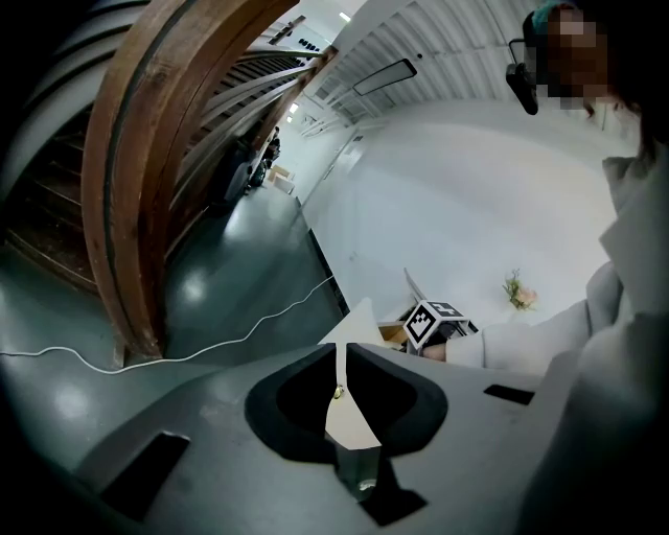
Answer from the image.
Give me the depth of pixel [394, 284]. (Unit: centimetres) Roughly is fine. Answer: 108 cm
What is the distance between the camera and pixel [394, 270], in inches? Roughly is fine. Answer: 44 in
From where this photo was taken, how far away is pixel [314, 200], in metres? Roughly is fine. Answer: 2.81 m
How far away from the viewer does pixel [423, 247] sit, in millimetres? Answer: 988 mm
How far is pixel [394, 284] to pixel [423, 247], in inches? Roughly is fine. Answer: 13 in
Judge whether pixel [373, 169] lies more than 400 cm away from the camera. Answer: no
